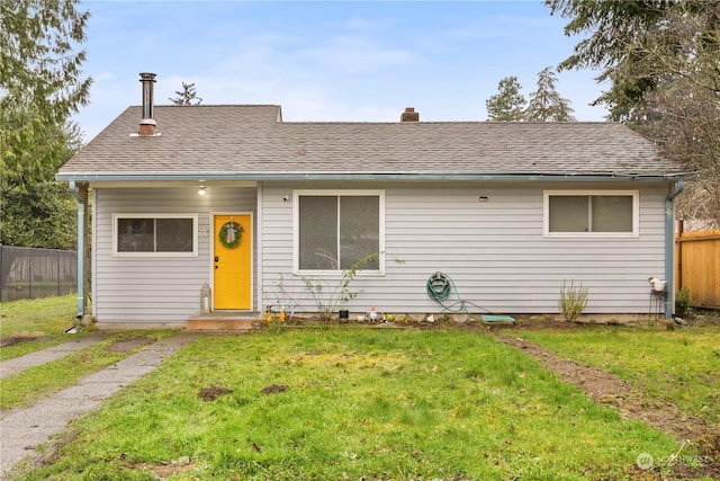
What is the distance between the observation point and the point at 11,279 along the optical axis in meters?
15.7

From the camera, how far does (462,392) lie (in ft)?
17.0

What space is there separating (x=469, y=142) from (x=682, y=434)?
810cm

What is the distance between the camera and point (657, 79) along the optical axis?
11.3m

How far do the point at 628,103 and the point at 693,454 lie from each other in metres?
10.3

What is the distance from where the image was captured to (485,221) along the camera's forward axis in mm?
10156

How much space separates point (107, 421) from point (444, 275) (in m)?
6.71

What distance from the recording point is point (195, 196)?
10.6 metres

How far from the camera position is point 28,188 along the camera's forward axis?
22891 millimetres

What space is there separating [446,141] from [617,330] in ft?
15.5

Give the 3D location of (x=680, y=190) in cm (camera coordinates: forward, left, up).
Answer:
(968, -530, 82)

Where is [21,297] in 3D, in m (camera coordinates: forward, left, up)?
(16.31, 9.44, -1.60)

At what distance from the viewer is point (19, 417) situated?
4.66m

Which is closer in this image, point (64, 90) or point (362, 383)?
point (362, 383)

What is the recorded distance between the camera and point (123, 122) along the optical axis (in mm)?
12469

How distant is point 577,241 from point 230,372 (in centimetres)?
662

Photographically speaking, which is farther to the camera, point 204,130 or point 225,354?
point 204,130

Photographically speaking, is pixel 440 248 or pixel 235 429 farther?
pixel 440 248

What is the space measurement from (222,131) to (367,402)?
855 cm

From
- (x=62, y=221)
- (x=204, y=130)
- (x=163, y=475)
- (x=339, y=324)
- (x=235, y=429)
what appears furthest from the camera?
(x=62, y=221)

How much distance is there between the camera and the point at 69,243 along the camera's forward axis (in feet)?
79.7

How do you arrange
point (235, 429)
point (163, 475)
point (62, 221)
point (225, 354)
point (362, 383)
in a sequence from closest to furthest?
point (163, 475) → point (235, 429) → point (362, 383) → point (225, 354) → point (62, 221)

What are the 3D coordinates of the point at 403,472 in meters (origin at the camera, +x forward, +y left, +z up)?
(3.39, -0.25, -1.35)
